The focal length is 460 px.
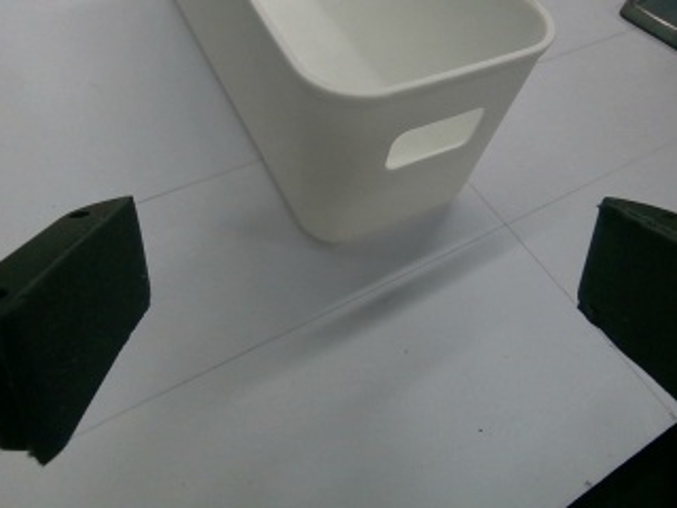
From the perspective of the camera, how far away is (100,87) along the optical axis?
0.262m

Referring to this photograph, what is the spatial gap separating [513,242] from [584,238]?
39 mm

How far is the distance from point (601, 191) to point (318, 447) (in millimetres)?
199

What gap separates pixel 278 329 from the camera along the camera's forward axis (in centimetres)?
19.4

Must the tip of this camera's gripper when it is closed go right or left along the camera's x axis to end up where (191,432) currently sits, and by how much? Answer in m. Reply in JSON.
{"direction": "left", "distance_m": 0.059}

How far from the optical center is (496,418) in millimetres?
181

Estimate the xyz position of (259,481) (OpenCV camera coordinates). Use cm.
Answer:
(-2.8, 8.1, 16.3)

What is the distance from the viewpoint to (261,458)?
167mm

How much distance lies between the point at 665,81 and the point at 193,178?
306 millimetres

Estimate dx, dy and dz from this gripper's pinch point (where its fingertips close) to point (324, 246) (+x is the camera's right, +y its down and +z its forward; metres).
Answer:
(-0.010, 0.001, 0.109)

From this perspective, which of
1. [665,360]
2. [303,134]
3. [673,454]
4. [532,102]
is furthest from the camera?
[532,102]

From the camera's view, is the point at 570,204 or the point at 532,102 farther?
the point at 532,102

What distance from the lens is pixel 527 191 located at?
0.243m

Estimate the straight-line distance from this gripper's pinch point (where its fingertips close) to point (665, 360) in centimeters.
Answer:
6.4

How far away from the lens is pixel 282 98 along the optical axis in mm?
163

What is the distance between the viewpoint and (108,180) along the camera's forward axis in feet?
0.747

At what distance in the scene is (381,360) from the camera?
19.0 cm

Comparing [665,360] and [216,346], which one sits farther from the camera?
[216,346]

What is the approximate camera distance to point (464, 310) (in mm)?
205

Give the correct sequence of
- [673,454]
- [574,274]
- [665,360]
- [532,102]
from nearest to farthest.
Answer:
[665,360] < [673,454] < [574,274] < [532,102]

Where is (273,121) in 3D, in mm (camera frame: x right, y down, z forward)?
(-26, -54, 187)

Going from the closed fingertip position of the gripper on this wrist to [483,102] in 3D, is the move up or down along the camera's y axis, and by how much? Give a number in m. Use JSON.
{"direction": "up", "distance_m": 0.050}

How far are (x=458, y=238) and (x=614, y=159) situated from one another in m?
0.115

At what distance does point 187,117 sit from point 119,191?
0.059 m

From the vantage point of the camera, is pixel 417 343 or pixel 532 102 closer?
pixel 417 343

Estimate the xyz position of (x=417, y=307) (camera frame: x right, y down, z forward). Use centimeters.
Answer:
(3.5, 2.4, 20.4)

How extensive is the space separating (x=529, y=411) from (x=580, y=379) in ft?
0.093
